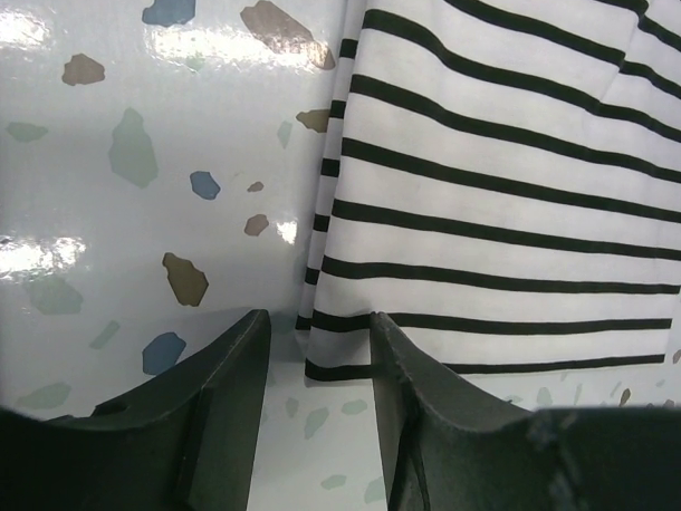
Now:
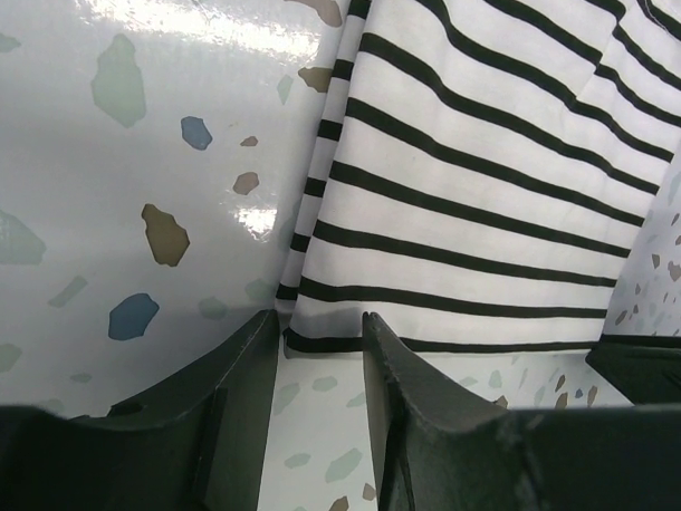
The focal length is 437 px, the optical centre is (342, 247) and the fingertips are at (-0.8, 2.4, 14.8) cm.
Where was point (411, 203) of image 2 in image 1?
[421, 229]
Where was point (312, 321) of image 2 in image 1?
[327, 351]
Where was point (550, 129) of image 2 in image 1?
[572, 138]
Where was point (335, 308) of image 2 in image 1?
[348, 337]
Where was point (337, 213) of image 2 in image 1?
[342, 247]
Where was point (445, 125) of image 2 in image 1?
[451, 149]
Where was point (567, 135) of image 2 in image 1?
[593, 142]
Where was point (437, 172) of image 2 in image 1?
[446, 196]
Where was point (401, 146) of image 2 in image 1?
[403, 176]
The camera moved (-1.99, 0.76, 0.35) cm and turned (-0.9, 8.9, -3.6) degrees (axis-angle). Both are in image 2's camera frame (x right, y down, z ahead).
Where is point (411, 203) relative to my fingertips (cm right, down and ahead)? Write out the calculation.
Match in image 1: (421, 229)
Lens distortion: small
Without the rotation = (421, 229) rotated by (0.9, -8.9, 3.6) degrees = (354, 225)
Parallax in x = 354 − 411 = -57 px
Pixels from centre = 354 − 342 = 12 px
Depth = (focal length × move right − pixels from centre × move ahead) ÷ parallax = (437 × (-1.99) − 12 × 0.35) ÷ (-57) = (-869.63 − 4.2) ÷ (-57) = -873.83 ÷ (-57) = 15.3 cm
Right of the camera = (x − centre x) × depth ÷ focal length = (411 − 342) × 15.3 ÷ 437 = 2.4 cm
Down from the camera = (y − centre y) × depth ÷ focal length = (203 − 247) × 15.3 ÷ 437 = -1.5 cm
Offset = (right, down, depth) − fingertips = (2.4, -1.5, 15.3) − (-0.8, 2.4, 14.8) = (3.2, -3.9, 0.5) cm
If I closed now, would that point be between the fingertips? no
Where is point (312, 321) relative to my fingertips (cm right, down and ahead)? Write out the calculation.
Match in image 1: (327, 351)
Lens distortion: small
Without the rotation = (327, 351) rotated by (0.9, -8.9, 3.6) degrees = (252, 342)
Parallax in x = 252 − 312 = -60 px
Pixels from centre = 252 − 342 = -90 px
Depth = (focal length × move right − pixels from centre × move ahead) ÷ parallax = (437 × (-1.99) − (-90) × 0.35) ÷ (-60) = (-869.63 − (-31.5)) ÷ (-60) = -838.13 ÷ (-60) = 14.0 cm
Right of the camera = (x − centre x) × depth ÷ focal length = (312 − 342) × 14.0 ÷ 437 = -1.0 cm
Down from the camera = (y − centre y) × depth ÷ focal length = (321 − 247) × 14.0 ÷ 437 = 2.4 cm
Offset = (right, down, depth) − fingertips = (-1.0, 2.4, 14.0) − (-0.8, 2.4, 14.8) = (-0.2, 0.0, -0.8) cm
If I closed now, would that point be between the fingertips? yes
